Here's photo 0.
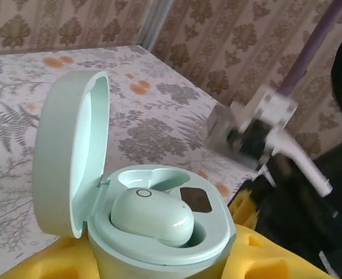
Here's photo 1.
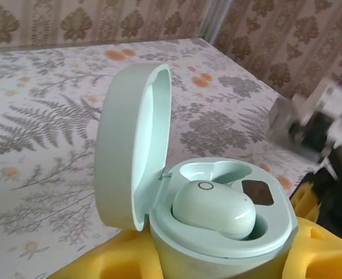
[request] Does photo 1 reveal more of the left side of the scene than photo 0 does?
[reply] yes
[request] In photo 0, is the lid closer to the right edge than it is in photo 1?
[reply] no
